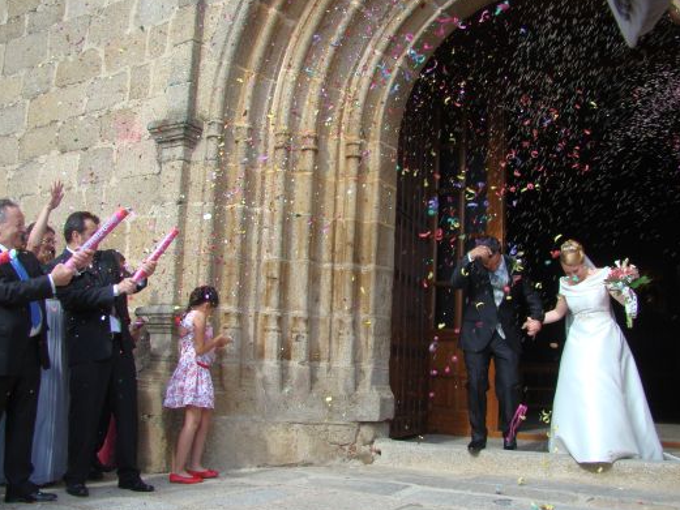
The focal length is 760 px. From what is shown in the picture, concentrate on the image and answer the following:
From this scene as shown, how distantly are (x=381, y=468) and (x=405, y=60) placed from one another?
3.24 meters

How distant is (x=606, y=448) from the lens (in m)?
4.82

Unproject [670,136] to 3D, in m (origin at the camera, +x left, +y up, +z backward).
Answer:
(-4.90, 1.76, -11.14)

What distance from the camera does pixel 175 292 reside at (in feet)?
19.5

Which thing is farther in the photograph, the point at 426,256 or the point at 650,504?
the point at 426,256

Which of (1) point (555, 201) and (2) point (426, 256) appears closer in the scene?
(2) point (426, 256)

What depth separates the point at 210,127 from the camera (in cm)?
608

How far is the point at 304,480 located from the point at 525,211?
614 centimetres

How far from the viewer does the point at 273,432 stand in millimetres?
5675

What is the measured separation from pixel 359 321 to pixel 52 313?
225cm

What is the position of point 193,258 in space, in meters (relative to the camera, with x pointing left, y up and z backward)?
(1.13, -0.03, -5.94)

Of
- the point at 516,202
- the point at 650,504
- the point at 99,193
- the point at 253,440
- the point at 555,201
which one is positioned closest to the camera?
the point at 650,504

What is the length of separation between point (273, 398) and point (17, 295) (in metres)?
2.26

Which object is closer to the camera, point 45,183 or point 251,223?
point 251,223

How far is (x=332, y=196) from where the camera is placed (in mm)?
6124

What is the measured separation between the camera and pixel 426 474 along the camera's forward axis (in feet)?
17.3

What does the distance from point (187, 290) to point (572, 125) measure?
575cm

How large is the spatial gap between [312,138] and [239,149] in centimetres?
59

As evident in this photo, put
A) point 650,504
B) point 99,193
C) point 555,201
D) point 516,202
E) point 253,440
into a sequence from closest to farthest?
point 650,504 → point 253,440 → point 99,193 → point 516,202 → point 555,201

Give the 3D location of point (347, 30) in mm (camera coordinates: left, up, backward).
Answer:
(-65, 1818, -6213)

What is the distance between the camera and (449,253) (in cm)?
731

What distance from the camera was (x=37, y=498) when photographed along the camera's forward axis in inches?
168

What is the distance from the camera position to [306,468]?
555cm
